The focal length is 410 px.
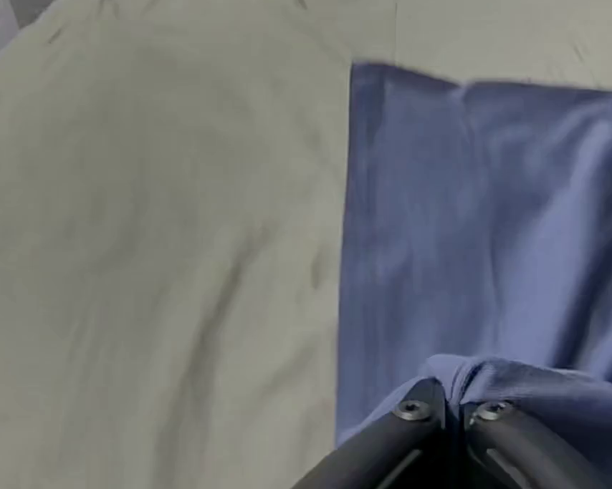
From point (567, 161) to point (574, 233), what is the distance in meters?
0.084

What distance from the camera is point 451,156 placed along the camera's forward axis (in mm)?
278

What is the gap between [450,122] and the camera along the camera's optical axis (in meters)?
0.299

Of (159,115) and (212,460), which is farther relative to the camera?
(159,115)

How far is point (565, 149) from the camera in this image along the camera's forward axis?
0.265 metres

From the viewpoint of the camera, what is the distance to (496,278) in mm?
217

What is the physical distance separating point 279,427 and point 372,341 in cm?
6.7

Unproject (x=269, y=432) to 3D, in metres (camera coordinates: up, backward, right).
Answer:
(-0.094, -0.199, -0.024)

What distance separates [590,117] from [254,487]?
372 mm

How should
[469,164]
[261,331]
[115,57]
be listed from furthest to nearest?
[115,57] → [469,164] → [261,331]

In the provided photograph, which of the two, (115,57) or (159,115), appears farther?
(115,57)

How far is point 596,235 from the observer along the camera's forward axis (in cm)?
20.2

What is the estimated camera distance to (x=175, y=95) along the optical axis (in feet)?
1.295

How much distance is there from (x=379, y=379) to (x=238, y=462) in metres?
0.085

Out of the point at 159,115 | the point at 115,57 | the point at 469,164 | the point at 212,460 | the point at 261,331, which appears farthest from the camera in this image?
the point at 115,57

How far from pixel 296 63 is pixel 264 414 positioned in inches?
12.93

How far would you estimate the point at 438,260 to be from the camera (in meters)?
0.232

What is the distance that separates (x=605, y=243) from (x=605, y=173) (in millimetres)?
62

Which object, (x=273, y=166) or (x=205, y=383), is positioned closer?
(x=205, y=383)

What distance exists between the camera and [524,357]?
18.1 centimetres

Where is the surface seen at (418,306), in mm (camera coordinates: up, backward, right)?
(-35, -218, 60)

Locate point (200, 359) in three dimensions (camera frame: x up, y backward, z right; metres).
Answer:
(-0.064, -0.229, -0.063)

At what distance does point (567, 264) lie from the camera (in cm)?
19.7
